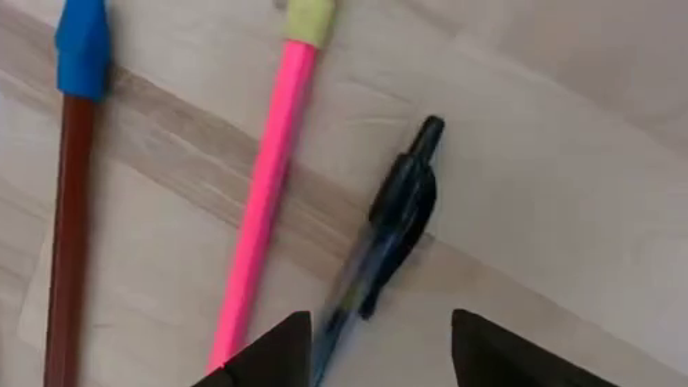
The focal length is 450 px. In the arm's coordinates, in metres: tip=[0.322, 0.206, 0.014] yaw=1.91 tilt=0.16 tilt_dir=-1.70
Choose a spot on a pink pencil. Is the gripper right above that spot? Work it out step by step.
Pink pencil: at (256, 192)
Where the gripper would land: (383, 306)
Offset right in the image ≈ -0.032 m
Offset up in the image ≈ 0.032 m
Image right, in the arm's axes = (cos(yaw), sin(yaw)) = (cos(1.91), sin(1.91)) = (-0.333, 0.943)
Image up, in the arm's axes = (-sin(yaw), cos(yaw)) = (-0.943, -0.333)
Move = offset right · image right + offset up · image up = -0.032 · (-0.333, 0.943) + 0.032 · (-0.943, -0.333) = (-0.020, -0.041) m
Target = tip + move = (0.322, 0.206) + (-0.020, -0.041) = (0.302, 0.165) m
Distance to move = √((-0.020)² + (-0.041)²) = 0.046 m
Lined up (within 0.02 m)? 0.046 ≥ 0.02, so no
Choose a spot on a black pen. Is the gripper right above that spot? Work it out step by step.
Black pen: at (377, 256)
Where the gripper would land: (383, 306)
Offset right in the image ≈ -0.002 m
Offset up in the image ≈ 0.016 m
Image right, in the arm's axes = (cos(yaw), sin(yaw)) = (cos(1.91), sin(1.91)) = (-0.333, 0.943)
Image up, in the arm's axes = (-sin(yaw), cos(yaw)) = (-0.943, -0.333)
Move = offset right · image right + offset up · image up = -0.002 · (-0.333, 0.943) + 0.016 · (-0.943, -0.333) = (-0.014, -0.007) m
Target = tip + move = (0.322, 0.206) + (-0.014, -0.007) = (0.308, 0.199) m
Distance to move = √((-0.014)² + (-0.007)²) = 0.016 m
Lined up (within 0.02 m)? 0.016 < 0.02, so yes
